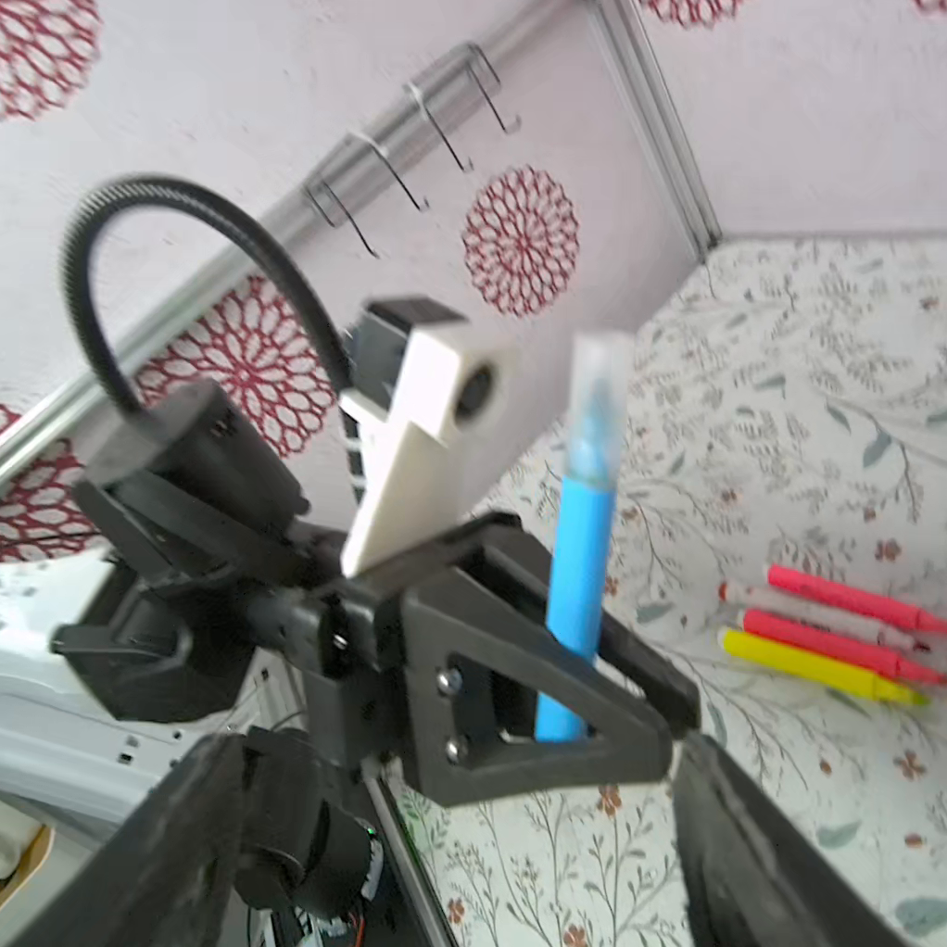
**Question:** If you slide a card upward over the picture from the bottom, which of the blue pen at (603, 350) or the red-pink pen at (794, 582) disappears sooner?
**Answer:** the red-pink pen

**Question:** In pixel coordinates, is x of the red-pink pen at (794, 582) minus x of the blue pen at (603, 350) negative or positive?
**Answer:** positive

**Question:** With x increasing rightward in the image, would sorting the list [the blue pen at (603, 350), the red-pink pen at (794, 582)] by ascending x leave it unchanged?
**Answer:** yes

